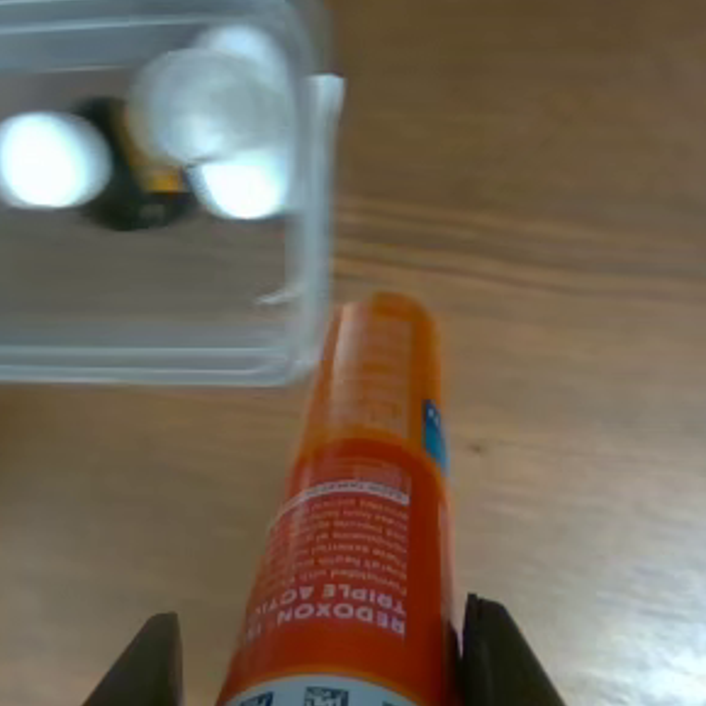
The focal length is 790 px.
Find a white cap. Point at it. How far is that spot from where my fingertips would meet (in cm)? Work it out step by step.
Where the fingertips would meet: pixel (276, 657), depth ~ 9.5 cm
White cap: pixel (45, 152), depth ~ 25.2 cm
Forward = object depth - fingertip depth = 25.2 - 9.5 = 15.7 cm
Right of the fingertips ~ -7.4 cm
Down from the fingertips ~ -10.4 cm
Straight-line distance = sqrt(forward**2 + right**2 + down**2) = sqrt(15.7**2 + (-7.4)**2 + (-10.4)**2) = 20.2 cm
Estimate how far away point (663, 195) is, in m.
0.326
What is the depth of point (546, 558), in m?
0.369
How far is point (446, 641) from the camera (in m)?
0.089
